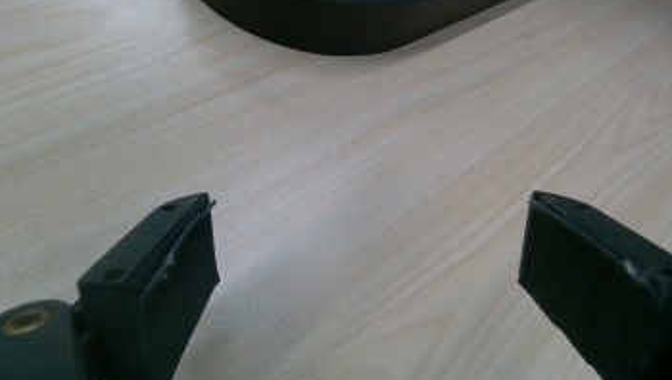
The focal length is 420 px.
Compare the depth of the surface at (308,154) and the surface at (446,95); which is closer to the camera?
I'd say the surface at (308,154).
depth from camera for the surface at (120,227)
I'd say 13.3 cm.
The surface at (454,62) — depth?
Depth: 21.6 cm.
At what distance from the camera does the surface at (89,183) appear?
It's 13.7 cm away.
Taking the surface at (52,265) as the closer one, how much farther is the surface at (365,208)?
It's 3.8 cm farther away.
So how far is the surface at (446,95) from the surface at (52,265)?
I get 17.4 cm.
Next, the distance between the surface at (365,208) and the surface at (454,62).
approx 10.4 cm
